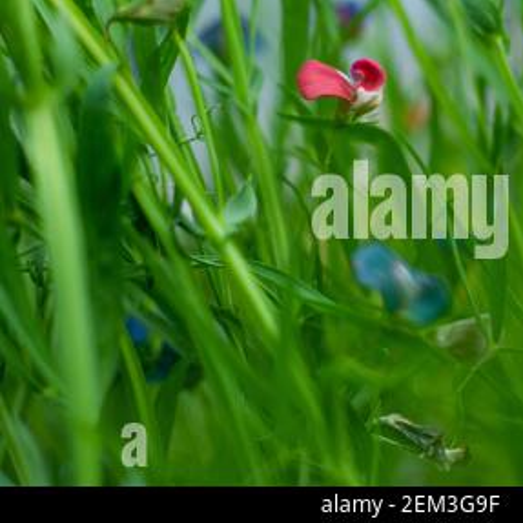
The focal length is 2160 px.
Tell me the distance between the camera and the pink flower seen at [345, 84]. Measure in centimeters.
39.0 centimetres
